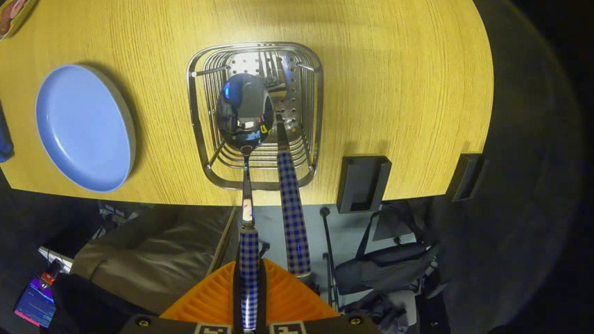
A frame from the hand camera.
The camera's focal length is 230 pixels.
Operator: Find the real distance, not the image one, between the blue plate at (82, 127) and the chair at (384, 265). Use mm. Format: JSON
Robot: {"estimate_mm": 1028}
Operator: Which of these two is further from the camera: the blue plate at (82, 127), the chair at (384, 265)? Format: JSON
Robot: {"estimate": "chair"}
Operator: Tell me how far it is between the wooden table at (391, 54) and pixel (117, 210). Use mm. Format: JSON
Robot: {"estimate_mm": 1149}
Operator: Find the distance between the wooden table at (391, 54) and the camera. Use mm. Format: JSON
Robot: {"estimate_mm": 197}
